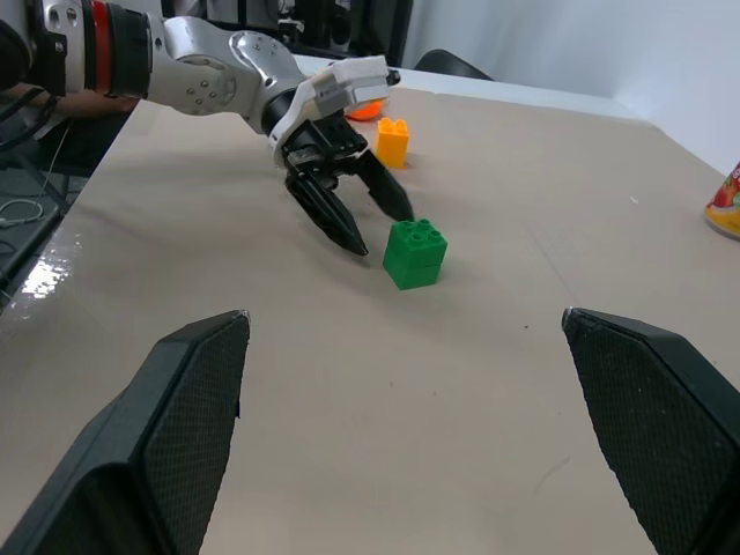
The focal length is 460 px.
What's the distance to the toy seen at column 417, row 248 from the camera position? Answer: 31.4 centimetres
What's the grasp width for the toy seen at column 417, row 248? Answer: 4.1 centimetres
